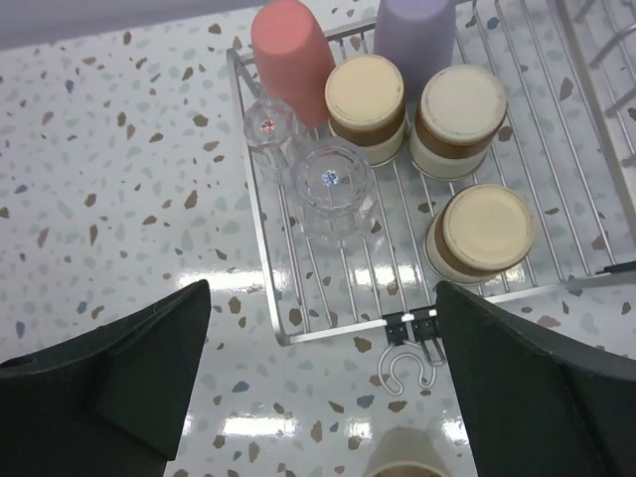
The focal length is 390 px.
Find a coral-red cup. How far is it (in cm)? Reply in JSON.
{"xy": [292, 54], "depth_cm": 31.1}
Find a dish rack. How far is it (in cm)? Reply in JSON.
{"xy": [561, 151], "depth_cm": 40.6}
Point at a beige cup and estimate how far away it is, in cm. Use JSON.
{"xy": [404, 452], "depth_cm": 29.1}
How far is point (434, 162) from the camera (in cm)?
34.8
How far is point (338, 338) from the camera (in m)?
0.415
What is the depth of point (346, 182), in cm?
30.2
